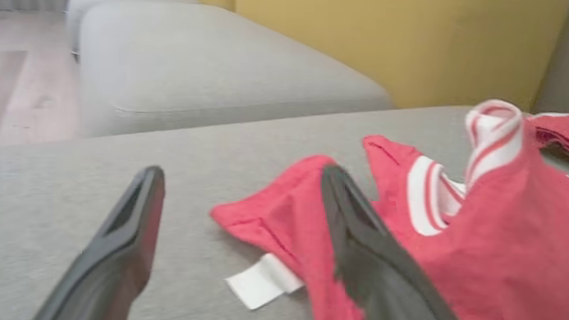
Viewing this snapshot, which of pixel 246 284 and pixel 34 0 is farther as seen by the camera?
pixel 34 0

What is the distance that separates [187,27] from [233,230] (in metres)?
0.86

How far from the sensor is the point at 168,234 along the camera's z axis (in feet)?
0.86

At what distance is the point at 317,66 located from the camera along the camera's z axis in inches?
32.73

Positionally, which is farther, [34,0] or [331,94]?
[34,0]

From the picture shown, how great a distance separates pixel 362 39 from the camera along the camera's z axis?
3.047ft

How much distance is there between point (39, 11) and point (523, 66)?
3.33 meters

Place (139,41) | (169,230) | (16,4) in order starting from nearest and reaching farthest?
(169,230), (139,41), (16,4)

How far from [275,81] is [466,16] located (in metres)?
0.36

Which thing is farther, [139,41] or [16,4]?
[16,4]

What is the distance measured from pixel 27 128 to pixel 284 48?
871 mm

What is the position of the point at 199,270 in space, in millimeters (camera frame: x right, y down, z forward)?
(-51, 66, 238)

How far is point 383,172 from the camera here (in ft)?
0.96

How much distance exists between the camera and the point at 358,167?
0.38 meters

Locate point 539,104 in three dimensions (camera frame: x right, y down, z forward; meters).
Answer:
(0.556, -0.123, 0.930)

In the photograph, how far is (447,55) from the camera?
2.517 ft

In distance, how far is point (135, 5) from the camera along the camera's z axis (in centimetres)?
127.6

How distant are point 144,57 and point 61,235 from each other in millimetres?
571

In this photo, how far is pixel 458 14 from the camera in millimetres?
735

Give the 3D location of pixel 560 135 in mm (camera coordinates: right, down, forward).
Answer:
(288, -26, 446)

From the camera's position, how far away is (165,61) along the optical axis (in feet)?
2.36

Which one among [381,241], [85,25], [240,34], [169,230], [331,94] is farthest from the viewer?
[85,25]

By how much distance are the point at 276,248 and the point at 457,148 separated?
294 millimetres
